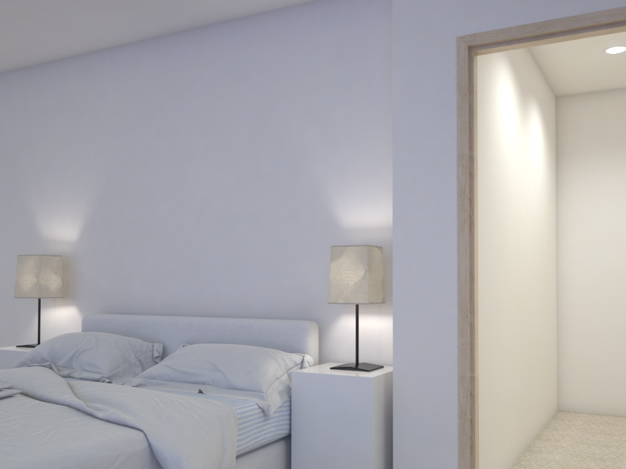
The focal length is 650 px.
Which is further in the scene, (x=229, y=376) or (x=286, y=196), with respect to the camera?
(x=286, y=196)

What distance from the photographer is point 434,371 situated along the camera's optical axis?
278cm

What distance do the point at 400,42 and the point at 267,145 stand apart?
99 cm

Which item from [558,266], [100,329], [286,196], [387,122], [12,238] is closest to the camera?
[387,122]

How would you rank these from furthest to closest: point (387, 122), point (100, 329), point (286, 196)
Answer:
point (100, 329) > point (286, 196) > point (387, 122)

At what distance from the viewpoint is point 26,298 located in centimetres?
446

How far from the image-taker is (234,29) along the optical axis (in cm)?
377

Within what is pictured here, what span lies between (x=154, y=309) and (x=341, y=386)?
5.04 feet

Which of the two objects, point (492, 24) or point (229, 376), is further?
point (229, 376)

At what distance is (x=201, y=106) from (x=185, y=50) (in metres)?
0.37

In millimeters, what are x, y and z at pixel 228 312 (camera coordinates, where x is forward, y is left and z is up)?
(3663, 474, -437)

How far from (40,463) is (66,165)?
115 inches

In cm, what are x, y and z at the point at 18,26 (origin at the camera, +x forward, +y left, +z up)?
(388, 172, 121)

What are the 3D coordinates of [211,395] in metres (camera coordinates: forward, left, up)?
(2.90, 0.45, -0.72)

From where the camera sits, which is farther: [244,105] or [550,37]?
[244,105]

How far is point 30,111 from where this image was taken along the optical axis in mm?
4546

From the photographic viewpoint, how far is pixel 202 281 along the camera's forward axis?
376 cm

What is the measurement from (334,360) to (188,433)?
1207 millimetres

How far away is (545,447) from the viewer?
13.0ft

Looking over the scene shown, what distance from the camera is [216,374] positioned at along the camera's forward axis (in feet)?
9.98

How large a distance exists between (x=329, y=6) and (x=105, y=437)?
245cm

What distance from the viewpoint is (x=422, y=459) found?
278 centimetres

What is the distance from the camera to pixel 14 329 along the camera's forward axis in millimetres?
4496
